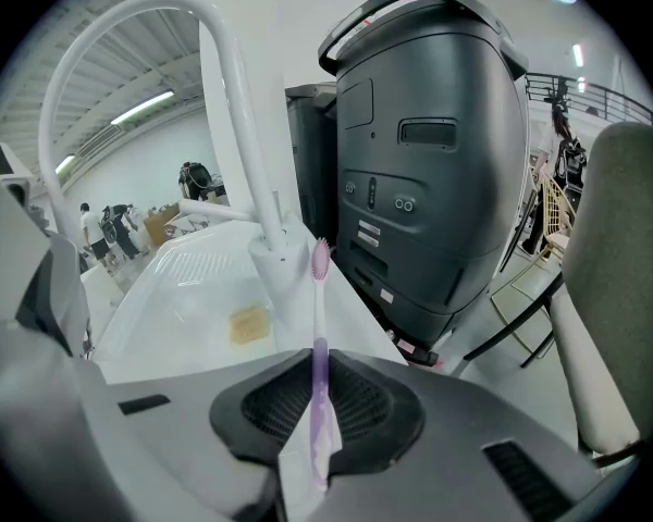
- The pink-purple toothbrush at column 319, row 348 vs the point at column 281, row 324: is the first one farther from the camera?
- No
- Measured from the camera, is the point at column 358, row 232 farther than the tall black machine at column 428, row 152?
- Yes
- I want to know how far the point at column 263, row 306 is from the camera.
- 37.5 cm
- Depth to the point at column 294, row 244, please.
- 13.3 cm
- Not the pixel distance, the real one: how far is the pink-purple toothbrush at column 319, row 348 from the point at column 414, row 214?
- 35.6 cm
